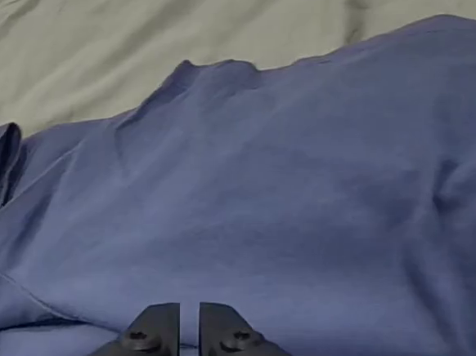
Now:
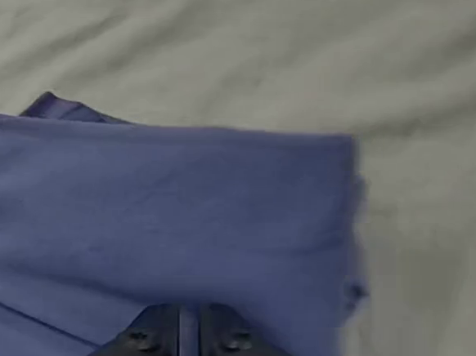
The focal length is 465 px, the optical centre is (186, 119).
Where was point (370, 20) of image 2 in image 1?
[64, 59]
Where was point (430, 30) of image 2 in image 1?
[97, 54]
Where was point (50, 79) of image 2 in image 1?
out of view
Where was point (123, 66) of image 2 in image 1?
out of view
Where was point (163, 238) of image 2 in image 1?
out of view
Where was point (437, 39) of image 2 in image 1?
[99, 59]
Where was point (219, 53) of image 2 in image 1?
out of view
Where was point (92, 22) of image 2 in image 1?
out of view
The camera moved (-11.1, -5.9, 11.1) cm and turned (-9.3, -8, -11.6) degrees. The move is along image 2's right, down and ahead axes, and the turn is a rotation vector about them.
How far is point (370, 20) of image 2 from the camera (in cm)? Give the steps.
Match in image 1: (64, 59)
Lens distortion: too large to triangulate
Depth ≈ 20.0 cm
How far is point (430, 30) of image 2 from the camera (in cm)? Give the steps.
Match in image 1: (97, 54)
Lens distortion: too large to triangulate
Depth ≈ 18.6 cm
